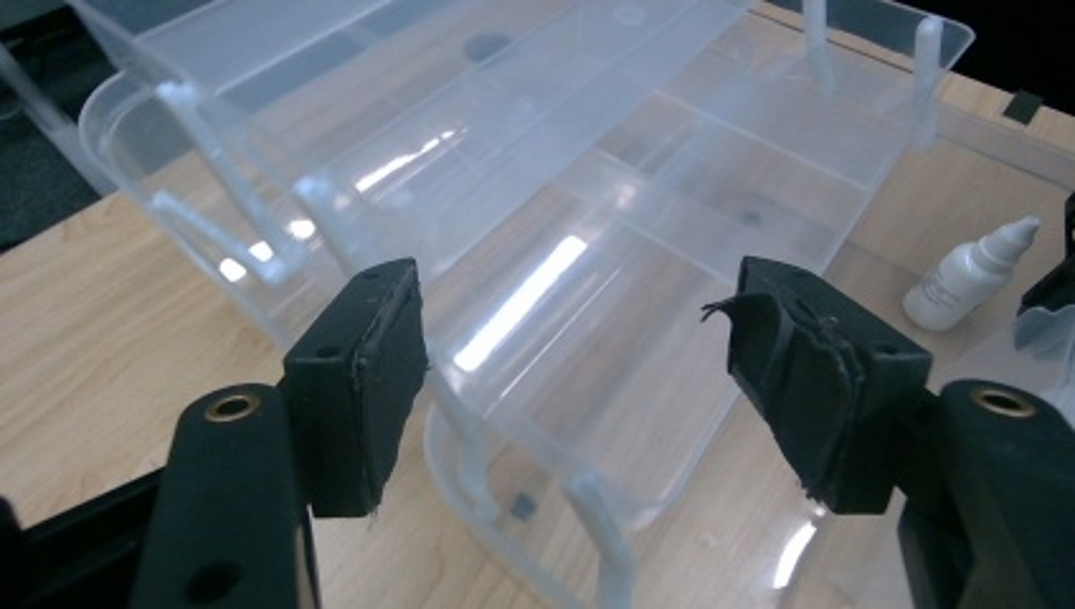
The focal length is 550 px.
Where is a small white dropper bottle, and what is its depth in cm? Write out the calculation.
Pixel: (972, 272)
Edge pixels: (914, 319), (1039, 219)
Span in pixels = sqrt((1039 - 914)^2 + (319 - 219)^2) = 160 px
Real span: about 8.6 cm
Distance = focal length * real span / span in pixels = 550 * 8.6 / 160 = 29.6 cm
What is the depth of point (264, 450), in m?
0.063
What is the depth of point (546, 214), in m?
0.379
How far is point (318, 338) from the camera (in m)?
0.077
